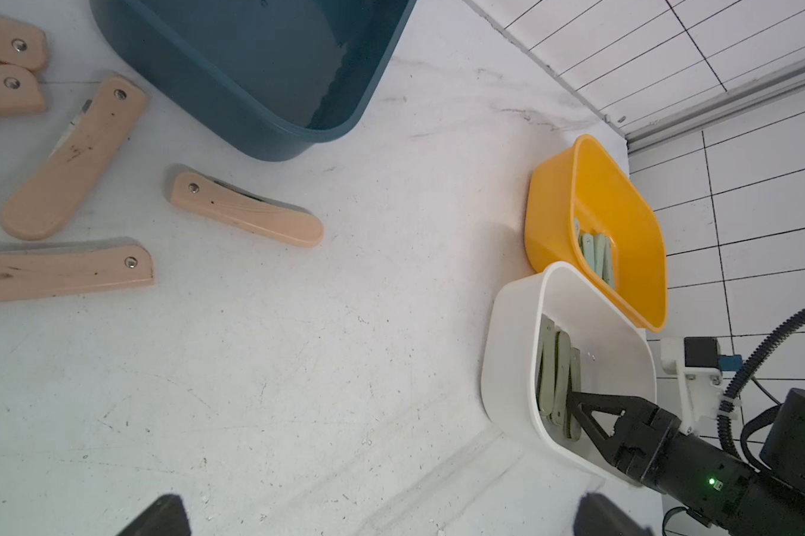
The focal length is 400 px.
1. Suppose someone nudged the peach knives farther from the gripper. In the camera's view, would it shift right or left?
left
2. In an unaltered print of this photo, which half, left or right, should you tell a friend to check for the peach knives?
left
